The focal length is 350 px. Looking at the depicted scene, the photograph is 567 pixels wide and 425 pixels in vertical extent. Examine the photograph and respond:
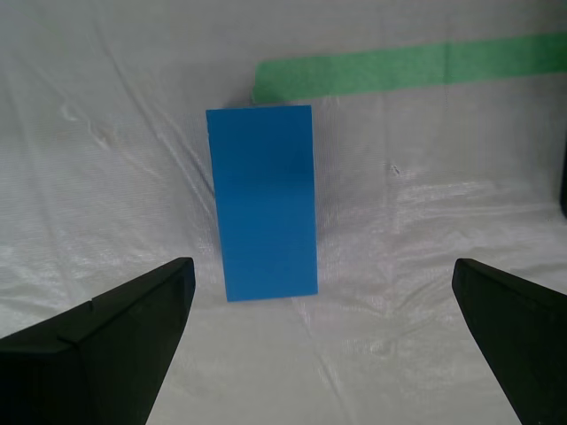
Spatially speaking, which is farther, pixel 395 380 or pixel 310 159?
pixel 395 380

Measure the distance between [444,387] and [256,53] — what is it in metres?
0.226

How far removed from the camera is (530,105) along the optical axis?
17.7 cm

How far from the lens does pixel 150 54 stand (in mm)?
154

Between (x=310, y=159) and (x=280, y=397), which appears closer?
(x=310, y=159)

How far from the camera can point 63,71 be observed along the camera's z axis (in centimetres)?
15.2

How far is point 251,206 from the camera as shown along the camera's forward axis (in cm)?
13.7

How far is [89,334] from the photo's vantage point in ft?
0.198

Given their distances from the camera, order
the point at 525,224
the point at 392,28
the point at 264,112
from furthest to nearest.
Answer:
the point at 525,224
the point at 392,28
the point at 264,112

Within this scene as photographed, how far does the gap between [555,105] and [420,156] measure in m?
0.075

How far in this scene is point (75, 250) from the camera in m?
0.172

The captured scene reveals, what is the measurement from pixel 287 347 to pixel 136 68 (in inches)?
6.45

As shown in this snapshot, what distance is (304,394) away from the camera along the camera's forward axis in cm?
21.1

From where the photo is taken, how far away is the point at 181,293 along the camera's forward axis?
3.76 inches

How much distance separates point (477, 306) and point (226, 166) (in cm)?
9.5

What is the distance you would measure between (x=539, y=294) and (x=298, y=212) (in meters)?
0.084

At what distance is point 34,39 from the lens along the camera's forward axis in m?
0.147

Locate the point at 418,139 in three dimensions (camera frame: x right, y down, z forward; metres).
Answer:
(0.065, -0.039, 0.176)

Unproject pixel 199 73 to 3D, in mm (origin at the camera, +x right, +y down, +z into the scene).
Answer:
(-42, -65, 158)

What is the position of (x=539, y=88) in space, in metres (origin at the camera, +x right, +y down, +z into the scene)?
(0.127, -0.065, 0.175)

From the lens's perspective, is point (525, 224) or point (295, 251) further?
point (525, 224)

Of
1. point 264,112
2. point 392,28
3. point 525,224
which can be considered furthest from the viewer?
point 525,224

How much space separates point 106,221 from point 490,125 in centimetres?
20.1
